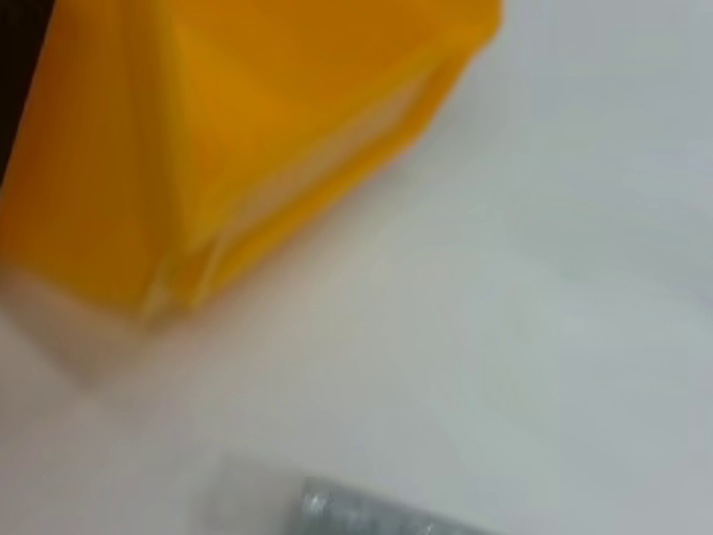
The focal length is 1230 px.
For point (x=427, y=291) versus point (x=617, y=192), closer to the camera is point (x=427, y=291).
In this photo, of point (x=423, y=499) and point (x=459, y=235), the more distant one is point (x=459, y=235).
Measured from the camera, point (x=49, y=273) is 28.9 centimeters away.
A straight line from point (x=423, y=499) to point (x=578, y=245) would be 12.4 centimeters long.
The distance from point (x=49, y=273) to point (x=617, y=192) is 21.1 centimeters.
Comparing point (x=578, y=245) and point (x=281, y=204), the smaller distance from the camera belongs to point (x=281, y=204).
